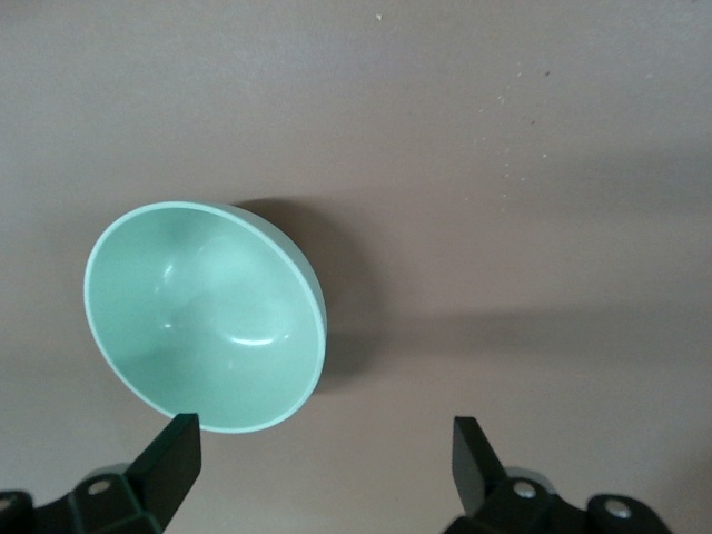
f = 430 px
Query: Tell me whether the jaws would still fall short of the green bowl at <206, 314> once pushed 0.08m along their axis.
Result: Yep.
Query: Give me the side offset to the green bowl at <206, 314>, measured from the fingertips. (Unit: m) A rough figure will do. Leave out the unit. Positive means right.
Result: -0.09
Query: In image space from the wrist cam, does the gripper go up or down toward the green bowl at <206, 314>?
Result: up
